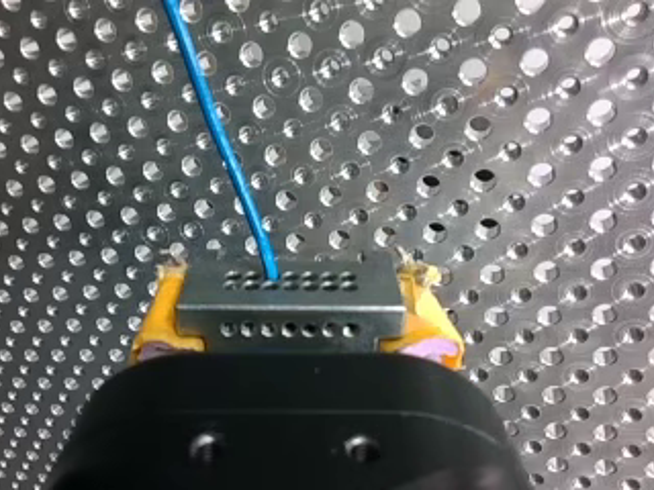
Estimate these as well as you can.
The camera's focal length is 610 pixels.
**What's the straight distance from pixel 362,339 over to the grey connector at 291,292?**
0.016 m

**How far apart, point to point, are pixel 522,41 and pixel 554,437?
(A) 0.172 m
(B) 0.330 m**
A

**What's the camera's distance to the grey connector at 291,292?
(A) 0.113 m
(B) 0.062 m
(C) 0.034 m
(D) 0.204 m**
A

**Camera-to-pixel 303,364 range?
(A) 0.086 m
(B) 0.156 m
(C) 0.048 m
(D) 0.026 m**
A

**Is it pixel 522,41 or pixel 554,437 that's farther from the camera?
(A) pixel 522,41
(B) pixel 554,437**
B

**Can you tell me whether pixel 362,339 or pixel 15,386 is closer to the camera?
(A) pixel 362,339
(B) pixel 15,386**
A

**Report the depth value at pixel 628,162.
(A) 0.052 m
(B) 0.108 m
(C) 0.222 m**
C

